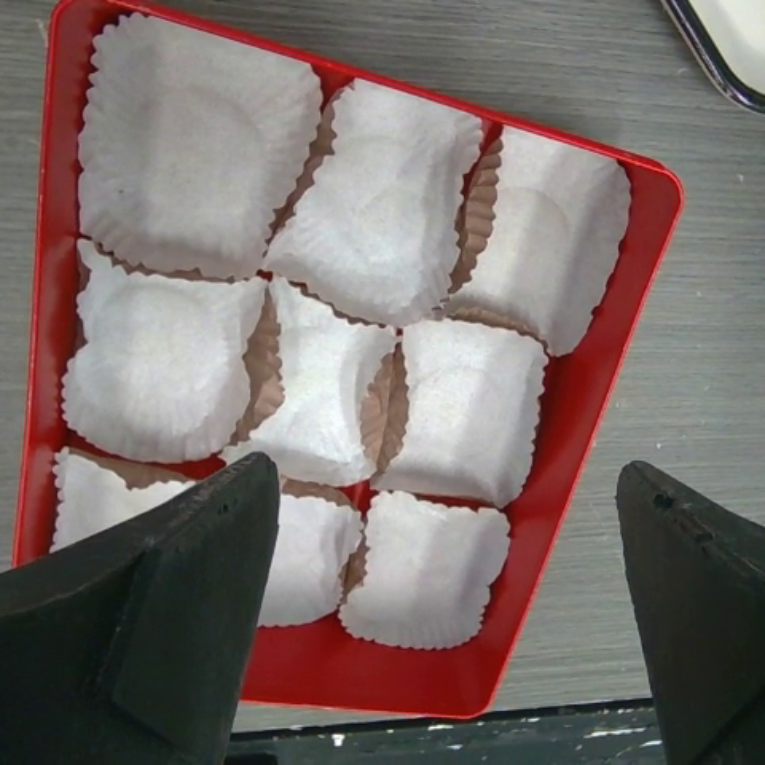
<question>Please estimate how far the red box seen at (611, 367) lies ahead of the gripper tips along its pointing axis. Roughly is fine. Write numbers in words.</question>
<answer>Nine centimetres</answer>
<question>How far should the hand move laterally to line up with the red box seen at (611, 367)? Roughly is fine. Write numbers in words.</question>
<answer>Six centimetres to the right</answer>
